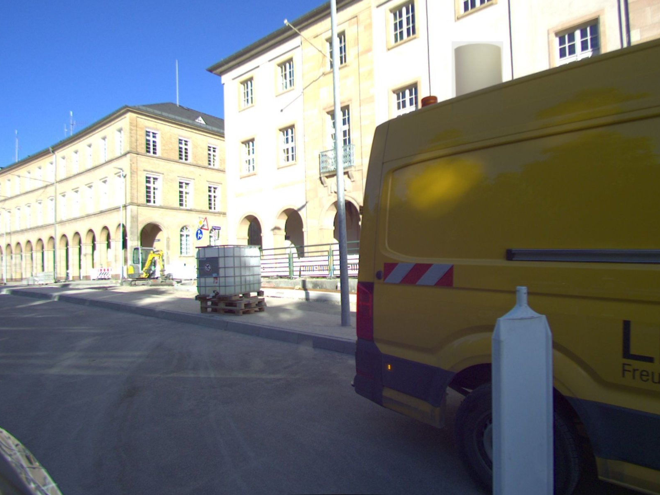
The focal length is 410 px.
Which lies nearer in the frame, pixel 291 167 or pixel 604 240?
pixel 604 240

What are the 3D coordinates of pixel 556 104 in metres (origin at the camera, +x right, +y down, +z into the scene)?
(1.26, -0.78, 2.26)

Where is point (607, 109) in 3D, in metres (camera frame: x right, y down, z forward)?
(1.43, -0.69, 2.08)

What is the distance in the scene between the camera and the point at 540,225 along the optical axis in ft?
7.41

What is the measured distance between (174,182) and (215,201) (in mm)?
10529

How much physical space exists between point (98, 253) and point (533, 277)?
4139cm

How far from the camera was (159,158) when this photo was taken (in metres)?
35.8

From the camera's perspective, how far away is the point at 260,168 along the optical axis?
23.9 meters

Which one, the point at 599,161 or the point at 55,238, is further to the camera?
the point at 55,238

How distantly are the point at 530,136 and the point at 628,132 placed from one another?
470 millimetres

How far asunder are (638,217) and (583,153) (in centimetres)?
42

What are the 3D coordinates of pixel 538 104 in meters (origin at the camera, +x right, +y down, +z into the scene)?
(1.20, -0.80, 2.32)

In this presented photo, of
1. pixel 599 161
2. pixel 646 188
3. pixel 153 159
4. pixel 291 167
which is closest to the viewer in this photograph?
pixel 646 188

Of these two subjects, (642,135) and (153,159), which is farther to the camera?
(153,159)

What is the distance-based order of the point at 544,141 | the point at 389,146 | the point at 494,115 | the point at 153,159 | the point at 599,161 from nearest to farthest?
1. the point at 599,161
2. the point at 544,141
3. the point at 494,115
4. the point at 389,146
5. the point at 153,159

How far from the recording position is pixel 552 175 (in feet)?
7.31

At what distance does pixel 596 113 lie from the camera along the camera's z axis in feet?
6.90

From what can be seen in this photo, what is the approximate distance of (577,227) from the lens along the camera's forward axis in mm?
2140

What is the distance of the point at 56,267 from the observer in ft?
141

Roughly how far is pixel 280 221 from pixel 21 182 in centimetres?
4314

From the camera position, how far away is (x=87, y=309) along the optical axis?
11871mm

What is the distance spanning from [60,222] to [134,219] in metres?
14.9

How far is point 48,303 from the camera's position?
14.0m
